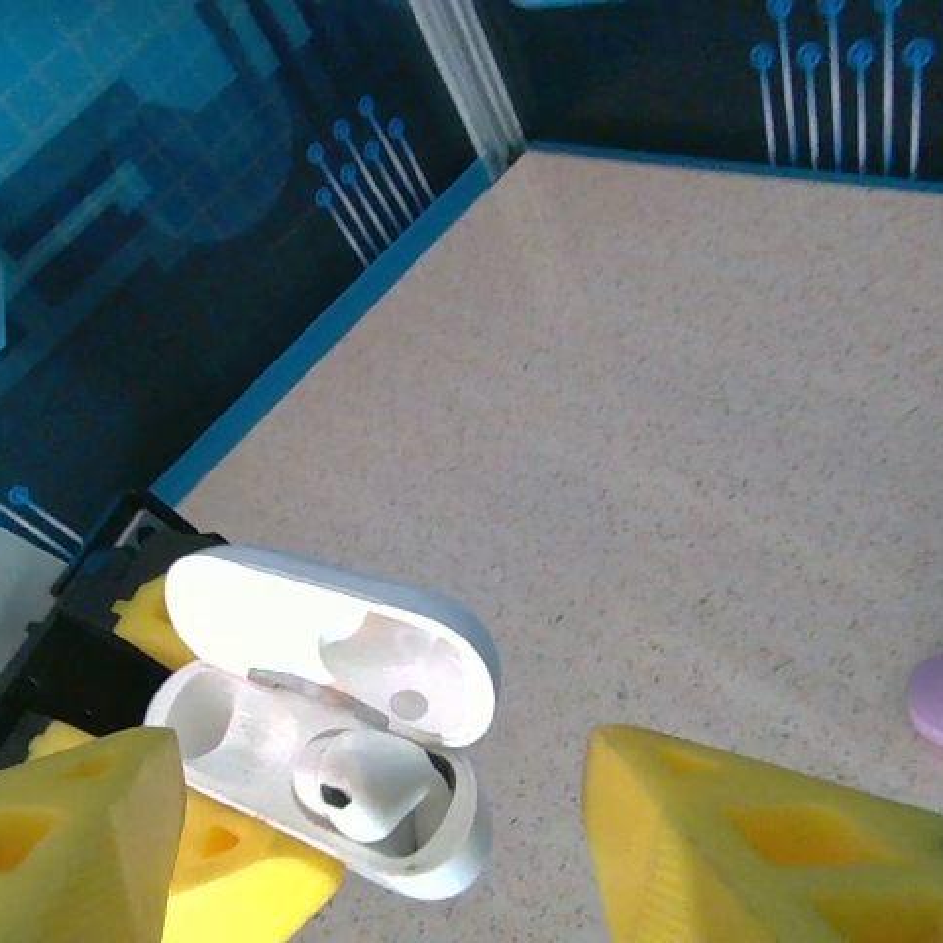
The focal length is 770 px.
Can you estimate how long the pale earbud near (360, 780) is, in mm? 24mm
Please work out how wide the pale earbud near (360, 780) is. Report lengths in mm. 16mm
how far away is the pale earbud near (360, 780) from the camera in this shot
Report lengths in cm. 11.1cm
